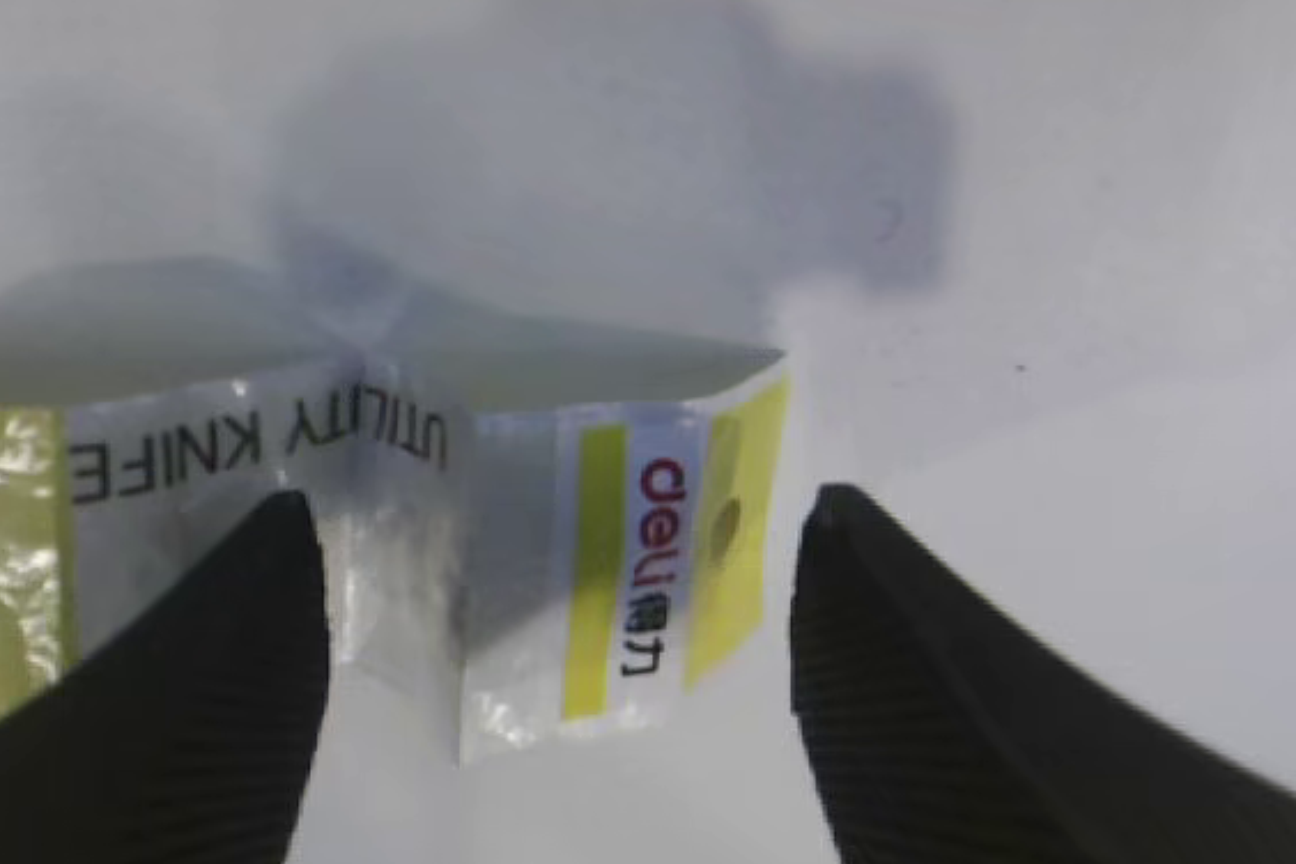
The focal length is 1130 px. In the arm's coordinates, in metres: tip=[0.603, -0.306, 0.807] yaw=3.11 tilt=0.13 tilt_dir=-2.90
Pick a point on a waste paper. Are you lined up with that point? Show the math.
Waste paper: at (515, 467)
Where the gripper would land: (554, 521)
Offset right in the image ≈ -0.004 m
Offset up in the image ≈ 0.010 m
Image right, in the arm's axes = (cos(yaw), sin(yaw)) = (cos(3.11), sin(3.11)) = (-1.000, 0.032)
Image up, in the arm's axes = (-sin(yaw), cos(yaw)) = (-0.032, -1.000)
Move = offset right × image right + offset up × image up = -0.004 × (-1.000, 0.032) + 0.010 × (-0.032, -1.000) = (0.004, -0.010) m
New position = tip + move = (0.603, -0.306) + (0.004, -0.010) = (0.607, -0.316) m
Distance to move = √(0.004² + (-0.010)²) = 0.011 m
Lined up (within 0.02 m)? 0.011 < 0.02, so yes
